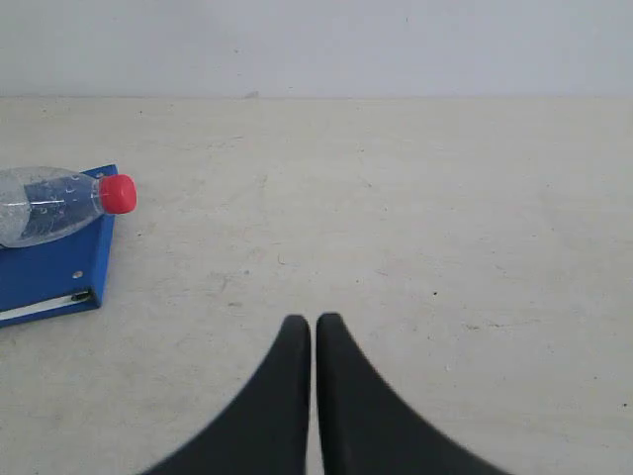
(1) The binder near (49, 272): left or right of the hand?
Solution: Left, that's it.
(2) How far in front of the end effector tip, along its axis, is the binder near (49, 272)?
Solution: About 245 mm, forward only.
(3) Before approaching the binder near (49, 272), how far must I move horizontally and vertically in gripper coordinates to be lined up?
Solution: Move the gripper 203 mm to the left and 102 mm down.
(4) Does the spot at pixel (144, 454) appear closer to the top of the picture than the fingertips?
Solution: No.
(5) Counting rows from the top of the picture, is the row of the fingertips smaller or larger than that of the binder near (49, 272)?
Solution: The row number is larger for the fingertips.
